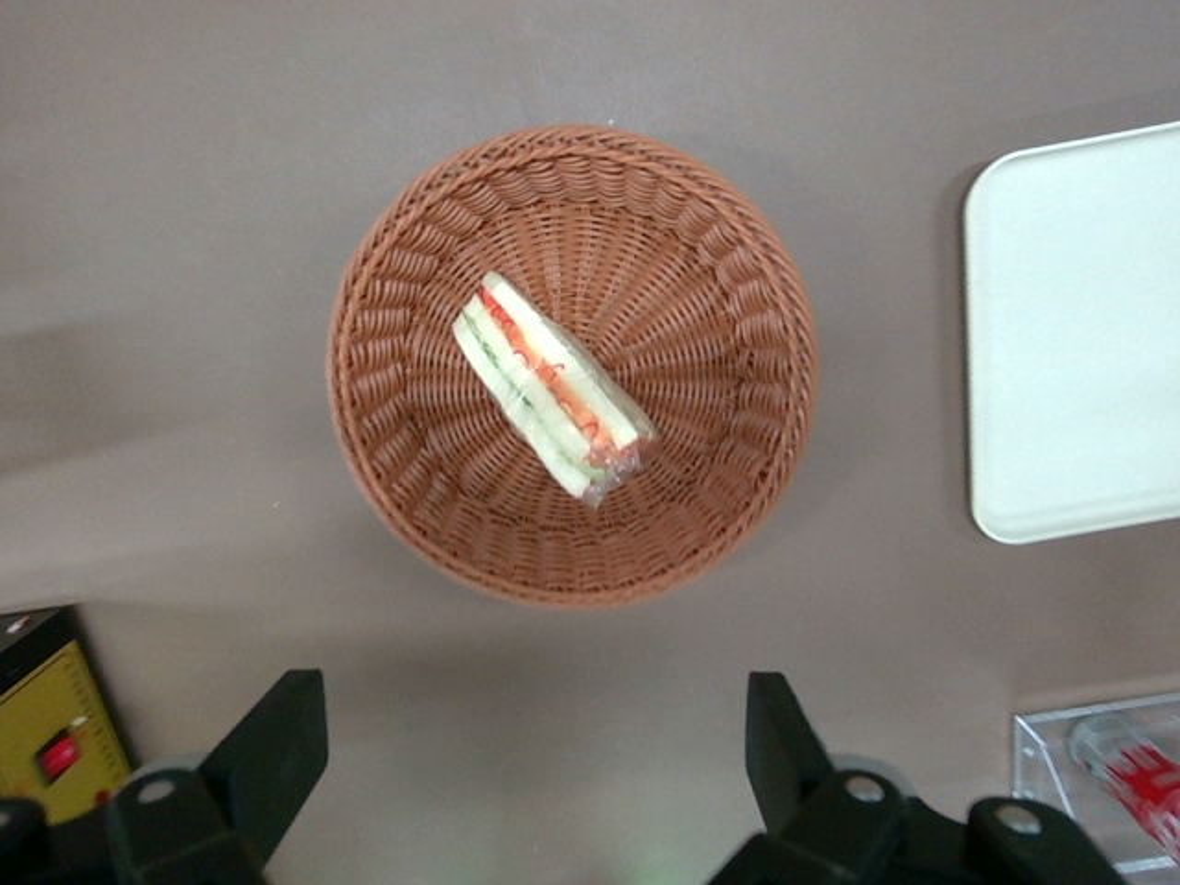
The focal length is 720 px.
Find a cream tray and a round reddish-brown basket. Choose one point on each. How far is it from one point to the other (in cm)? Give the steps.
Cream tray: at (1073, 334), depth ≈ 47.4 cm
Round reddish-brown basket: at (404, 476), depth ≈ 46.0 cm
Gap in the image plane ≈ 45.2 cm
Depth gap = 47.4 - 46.0 = 1.4 cm
Straight-line distance = √(gap in the image plane² + depth gap²) = √(45.2² + 1.4²) = 45.2 cm
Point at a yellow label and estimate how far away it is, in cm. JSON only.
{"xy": [52, 740], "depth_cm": 48.4}
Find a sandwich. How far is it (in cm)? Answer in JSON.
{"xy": [552, 384], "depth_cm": 38.3}
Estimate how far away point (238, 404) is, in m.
0.482
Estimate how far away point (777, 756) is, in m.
0.121
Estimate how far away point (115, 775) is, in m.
0.534
